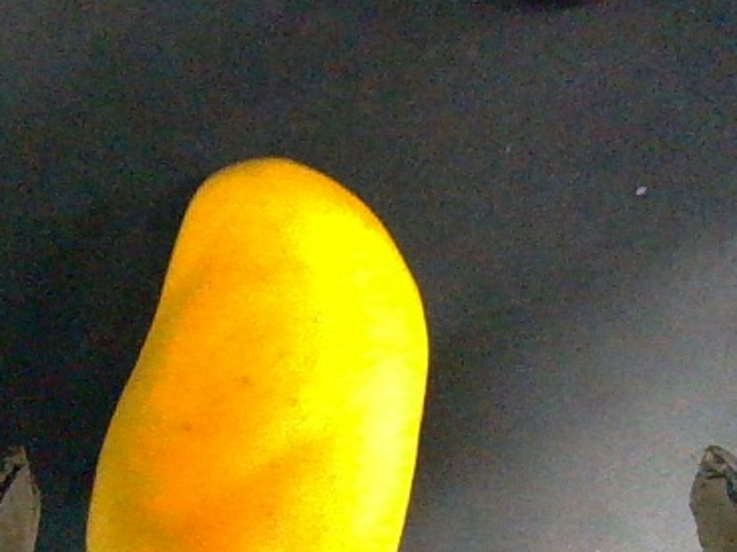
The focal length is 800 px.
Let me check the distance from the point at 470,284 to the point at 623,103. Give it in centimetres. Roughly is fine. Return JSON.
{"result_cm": 6}

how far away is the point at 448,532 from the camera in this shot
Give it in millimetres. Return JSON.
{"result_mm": 185}

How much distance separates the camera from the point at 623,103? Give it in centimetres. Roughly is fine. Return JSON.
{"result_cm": 21}

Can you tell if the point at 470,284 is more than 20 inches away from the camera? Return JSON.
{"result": false}

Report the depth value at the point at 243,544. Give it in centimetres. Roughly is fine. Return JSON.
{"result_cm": 13}

